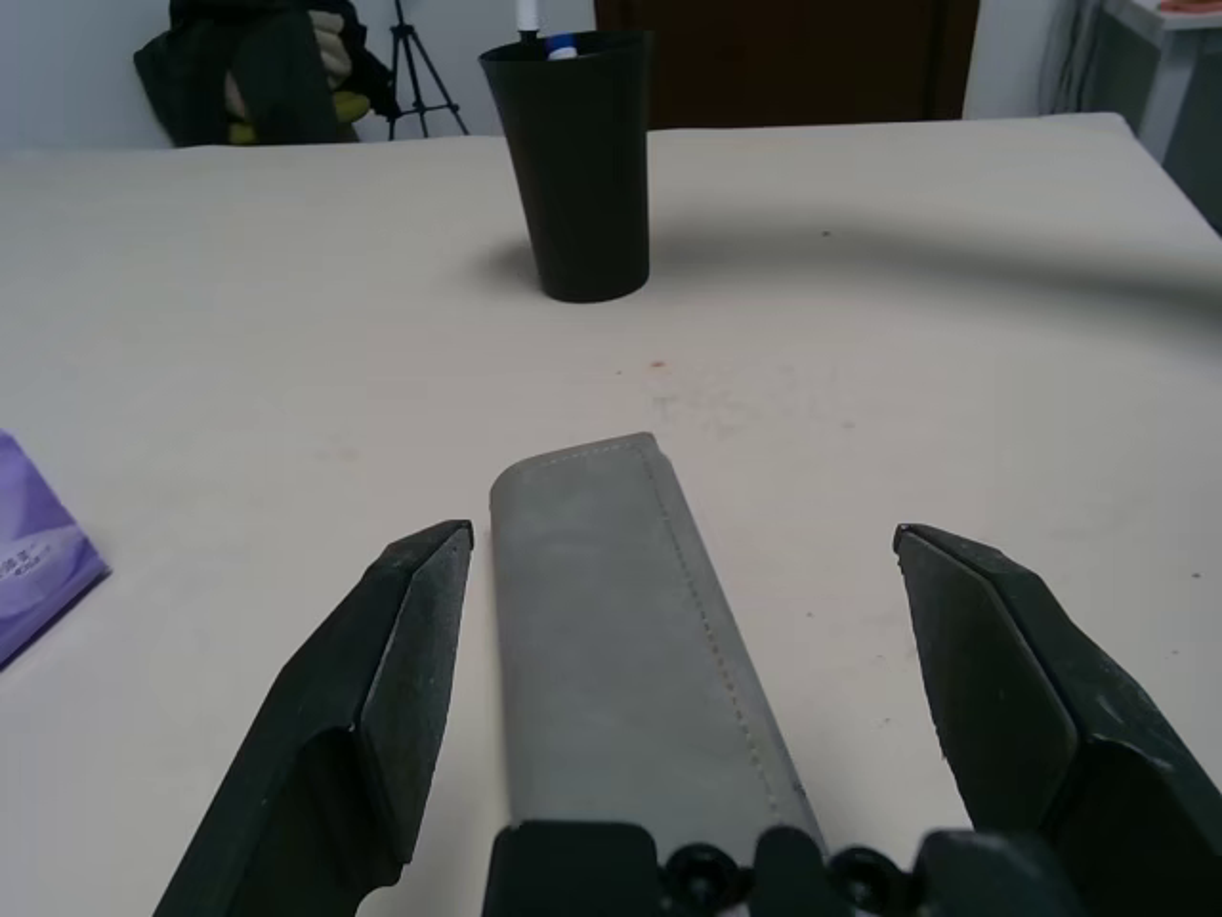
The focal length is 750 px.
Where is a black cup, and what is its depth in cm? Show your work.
Position in the image: (575, 113)
Edge pixels: (564, 60), (564, 300)
Span in pixels = 300 - 60 = 240 px
Real span ≈ 11.4 cm
Depth = focal length * real span / span in pixels = 750 * 11.4 / 240 = 35.6 cm
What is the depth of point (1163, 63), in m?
1.05
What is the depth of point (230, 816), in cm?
6.6
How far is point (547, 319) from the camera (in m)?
0.38
